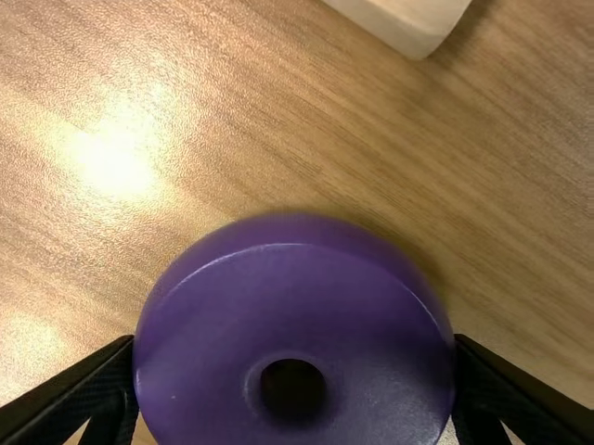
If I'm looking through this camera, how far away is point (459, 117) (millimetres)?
Maybe 84 millimetres.

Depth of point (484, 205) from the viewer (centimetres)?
Its depth is about 8.9 centimetres.

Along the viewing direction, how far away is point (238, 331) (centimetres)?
It's 7.5 centimetres away.

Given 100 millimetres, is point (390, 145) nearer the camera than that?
yes

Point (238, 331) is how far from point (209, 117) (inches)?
About 2.0 inches, straight-line.

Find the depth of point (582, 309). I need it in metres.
I'd say 0.095 metres.

